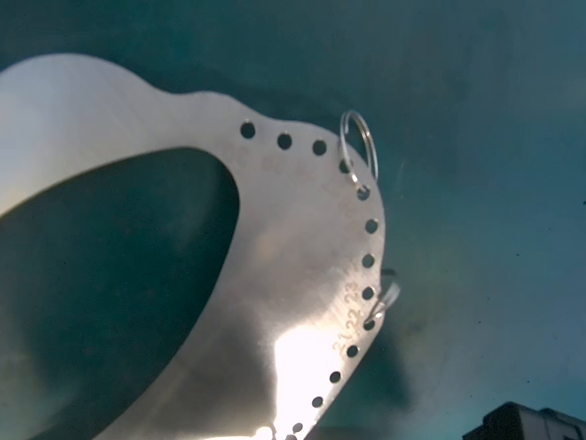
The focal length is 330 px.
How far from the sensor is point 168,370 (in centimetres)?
9.2

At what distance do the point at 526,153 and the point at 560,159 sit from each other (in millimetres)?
24

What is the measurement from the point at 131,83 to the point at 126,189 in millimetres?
22

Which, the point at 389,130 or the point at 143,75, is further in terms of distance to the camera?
the point at 389,130

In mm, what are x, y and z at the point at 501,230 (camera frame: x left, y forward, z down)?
(-90, 150, 6)

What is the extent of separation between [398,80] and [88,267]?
0.335 ft

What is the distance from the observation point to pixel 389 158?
115 millimetres

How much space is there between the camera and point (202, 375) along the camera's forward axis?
9.5 cm

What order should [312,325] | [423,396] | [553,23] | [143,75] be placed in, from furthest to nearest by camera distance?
[423,396] → [553,23] → [312,325] → [143,75]

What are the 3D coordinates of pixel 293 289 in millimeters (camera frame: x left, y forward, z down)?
(0, 102, 21)

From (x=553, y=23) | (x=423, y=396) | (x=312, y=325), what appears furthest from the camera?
(x=423, y=396)

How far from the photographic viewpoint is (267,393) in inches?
4.11

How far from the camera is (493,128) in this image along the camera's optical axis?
0.134 metres

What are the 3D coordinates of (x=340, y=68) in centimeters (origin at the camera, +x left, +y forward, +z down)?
(-1.3, 10.1, -3.9)

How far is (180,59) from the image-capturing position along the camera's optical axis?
0.082 meters

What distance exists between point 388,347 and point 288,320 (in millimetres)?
57

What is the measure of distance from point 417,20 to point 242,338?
10.3 cm

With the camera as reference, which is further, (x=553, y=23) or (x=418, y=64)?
(x=553, y=23)

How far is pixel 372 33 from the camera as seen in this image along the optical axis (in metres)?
0.103

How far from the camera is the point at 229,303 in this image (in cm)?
9.5

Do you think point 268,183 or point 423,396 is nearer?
point 268,183

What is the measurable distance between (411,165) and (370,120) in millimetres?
23

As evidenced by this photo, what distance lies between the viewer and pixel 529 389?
202 millimetres
